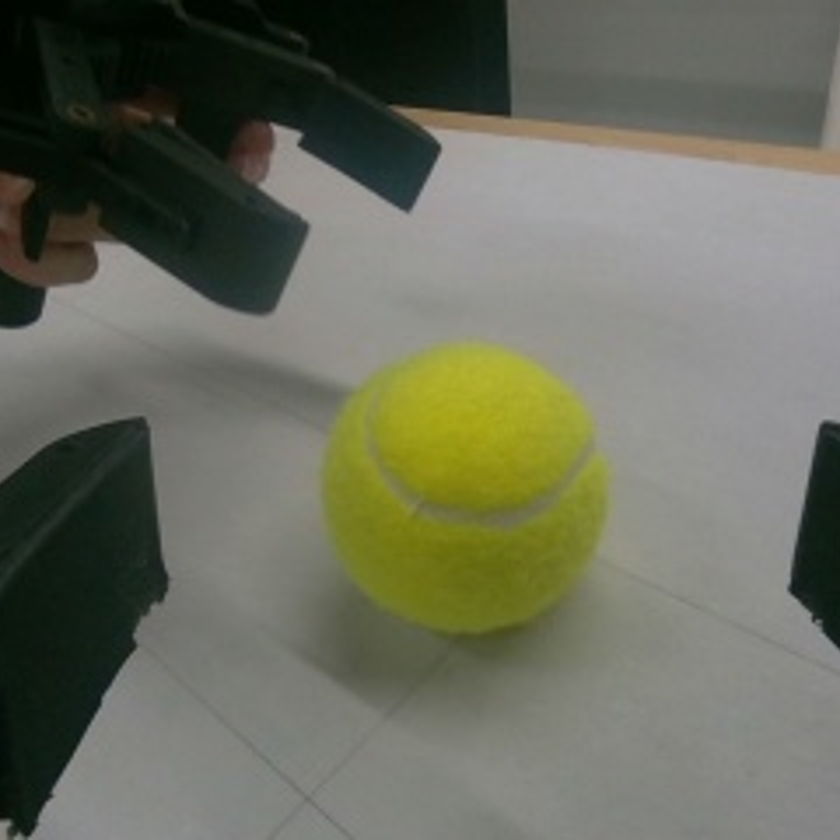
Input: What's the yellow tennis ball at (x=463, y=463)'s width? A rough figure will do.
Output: 0.06 m
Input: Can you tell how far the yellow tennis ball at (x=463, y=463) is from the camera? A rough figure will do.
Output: 0.15 m
